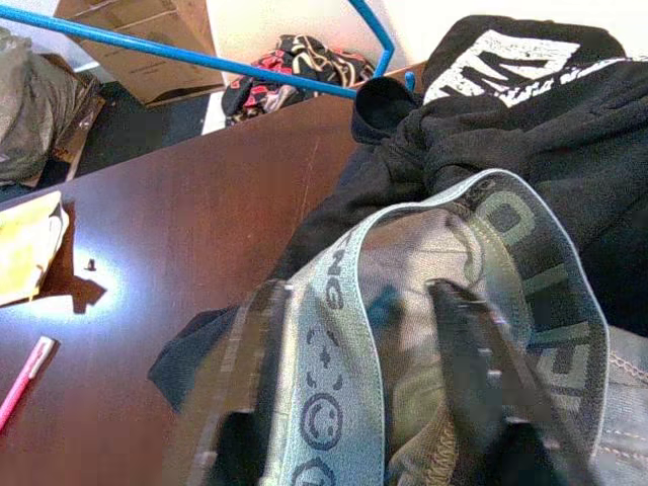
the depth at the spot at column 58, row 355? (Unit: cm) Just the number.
39.4

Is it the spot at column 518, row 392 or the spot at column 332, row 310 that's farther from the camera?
spot at column 332, row 310

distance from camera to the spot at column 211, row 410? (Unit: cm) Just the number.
6.5

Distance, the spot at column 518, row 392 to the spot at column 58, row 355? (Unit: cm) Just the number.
44.7

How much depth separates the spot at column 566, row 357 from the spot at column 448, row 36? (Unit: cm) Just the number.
17.9

